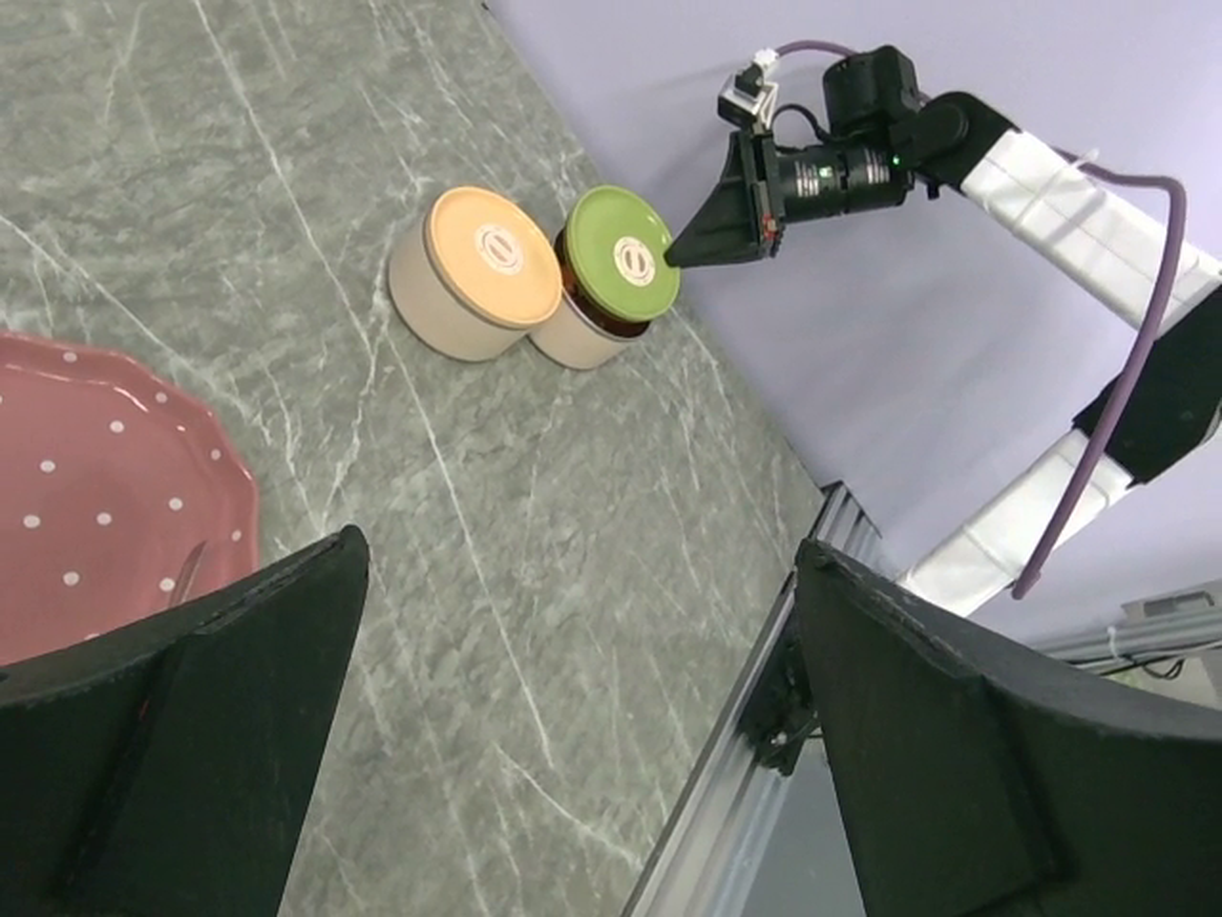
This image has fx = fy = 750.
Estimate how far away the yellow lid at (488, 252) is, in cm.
52.6
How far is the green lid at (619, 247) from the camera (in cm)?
60.2
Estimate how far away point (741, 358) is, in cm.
87.1
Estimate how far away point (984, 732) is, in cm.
7.5
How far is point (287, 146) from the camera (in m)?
0.546
